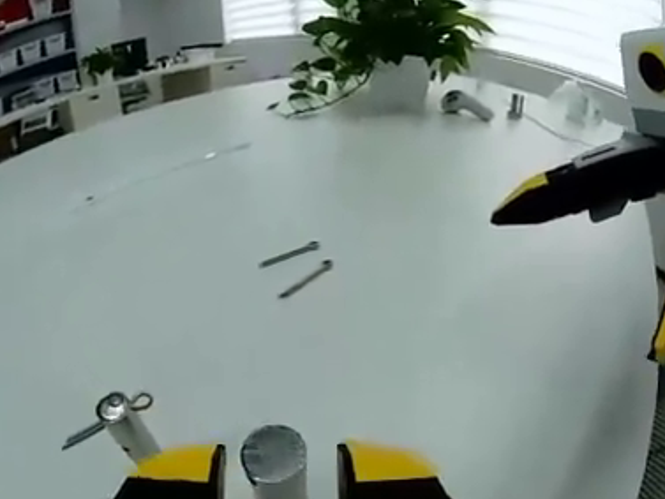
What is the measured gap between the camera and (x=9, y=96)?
3.01 m

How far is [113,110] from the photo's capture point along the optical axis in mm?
2357

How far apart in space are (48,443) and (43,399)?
3.5cm

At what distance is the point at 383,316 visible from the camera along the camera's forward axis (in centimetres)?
24.1

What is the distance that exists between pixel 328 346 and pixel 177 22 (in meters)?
5.33

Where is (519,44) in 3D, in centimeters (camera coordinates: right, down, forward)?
(118.6, -125.3, 183.2)

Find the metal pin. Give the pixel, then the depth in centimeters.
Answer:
[281,473], 9.0 centimeters

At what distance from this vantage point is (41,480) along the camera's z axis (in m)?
0.12

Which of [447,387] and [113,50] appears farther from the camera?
[113,50]

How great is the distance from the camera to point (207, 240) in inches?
12.32

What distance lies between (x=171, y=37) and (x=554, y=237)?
5.43 metres

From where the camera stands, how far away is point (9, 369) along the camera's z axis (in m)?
0.17

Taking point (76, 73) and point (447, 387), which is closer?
point (447, 387)

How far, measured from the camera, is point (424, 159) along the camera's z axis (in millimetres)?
508

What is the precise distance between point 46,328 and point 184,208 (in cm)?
19.5

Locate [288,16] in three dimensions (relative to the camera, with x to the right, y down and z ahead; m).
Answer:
(-0.319, -2.180, 2.982)

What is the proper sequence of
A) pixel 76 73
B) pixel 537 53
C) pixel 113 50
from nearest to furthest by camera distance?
1. pixel 537 53
2. pixel 113 50
3. pixel 76 73

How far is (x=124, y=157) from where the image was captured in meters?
0.54
